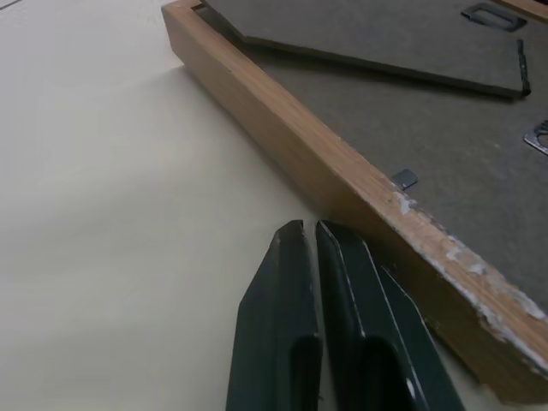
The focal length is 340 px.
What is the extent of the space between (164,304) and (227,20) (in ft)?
0.325

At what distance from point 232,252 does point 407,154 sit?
5.9cm

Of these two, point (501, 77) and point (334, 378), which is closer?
point (334, 378)

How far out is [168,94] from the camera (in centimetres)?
14.7

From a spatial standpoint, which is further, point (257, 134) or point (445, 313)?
point (257, 134)

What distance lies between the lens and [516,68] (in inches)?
4.80

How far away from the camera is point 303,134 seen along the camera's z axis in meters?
0.093

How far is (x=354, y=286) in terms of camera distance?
6.7 centimetres

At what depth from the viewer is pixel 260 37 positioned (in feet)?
0.378

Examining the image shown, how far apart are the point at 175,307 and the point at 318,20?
109 mm

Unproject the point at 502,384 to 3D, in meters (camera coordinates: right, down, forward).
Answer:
(0.048, 0.038, 0.070)

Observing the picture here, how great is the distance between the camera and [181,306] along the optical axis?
0.092 meters

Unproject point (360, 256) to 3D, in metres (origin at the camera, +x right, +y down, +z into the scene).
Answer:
(0.020, 0.011, 0.076)

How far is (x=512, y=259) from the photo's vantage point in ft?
0.264

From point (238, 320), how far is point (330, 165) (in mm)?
45

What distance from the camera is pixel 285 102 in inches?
3.97

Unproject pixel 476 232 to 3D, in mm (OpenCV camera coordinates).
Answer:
(51, 7, 85)

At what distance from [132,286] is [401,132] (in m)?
0.092

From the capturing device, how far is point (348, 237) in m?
0.082

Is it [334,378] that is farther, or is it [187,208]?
[187,208]
